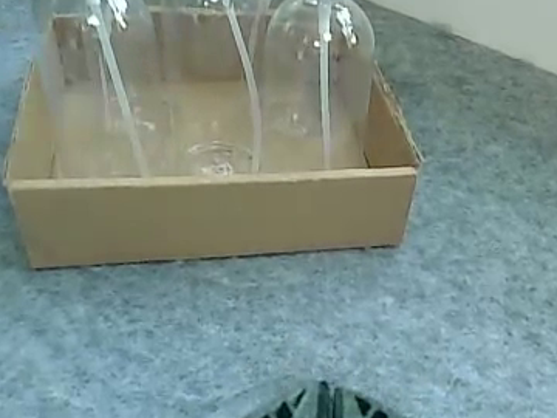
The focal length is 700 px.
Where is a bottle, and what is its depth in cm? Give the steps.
Position in the image: (98, 54)
Endpoints: (42, 41), (153, 26)
Apparent size = √((153 − 42)² + (41 − 26)²) = 112 px
Real size ≈ 4.0 cm
Depth = focal length × real size ÷ apparent size = 700 × 4.0 ÷ 112 = 25.0 cm
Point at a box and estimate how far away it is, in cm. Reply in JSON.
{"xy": [75, 222], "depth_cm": 26.0}
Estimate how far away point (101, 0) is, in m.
0.251
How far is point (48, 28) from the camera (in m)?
0.253
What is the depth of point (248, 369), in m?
0.252
